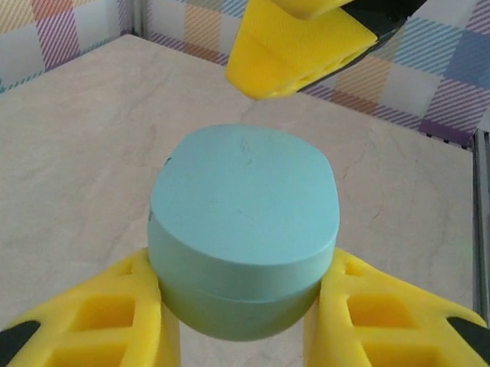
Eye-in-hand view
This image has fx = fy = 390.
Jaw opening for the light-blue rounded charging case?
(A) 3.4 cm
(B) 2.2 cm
(A) 3.4 cm
